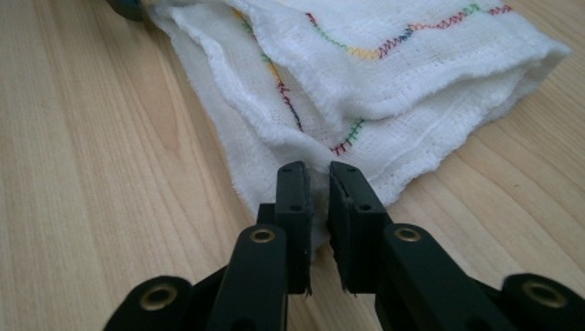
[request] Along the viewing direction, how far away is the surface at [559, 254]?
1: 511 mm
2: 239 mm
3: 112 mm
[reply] 3
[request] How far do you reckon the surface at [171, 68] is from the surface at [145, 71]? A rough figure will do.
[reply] 13 mm.
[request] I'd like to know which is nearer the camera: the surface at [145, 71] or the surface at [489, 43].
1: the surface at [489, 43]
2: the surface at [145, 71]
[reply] 1
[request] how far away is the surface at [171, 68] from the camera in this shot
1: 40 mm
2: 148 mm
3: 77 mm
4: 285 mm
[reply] 2
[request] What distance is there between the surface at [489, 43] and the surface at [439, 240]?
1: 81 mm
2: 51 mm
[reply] 1
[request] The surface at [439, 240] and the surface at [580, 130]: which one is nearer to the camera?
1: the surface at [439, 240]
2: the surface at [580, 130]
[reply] 1
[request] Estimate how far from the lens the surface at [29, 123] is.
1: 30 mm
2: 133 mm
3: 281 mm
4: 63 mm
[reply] 2
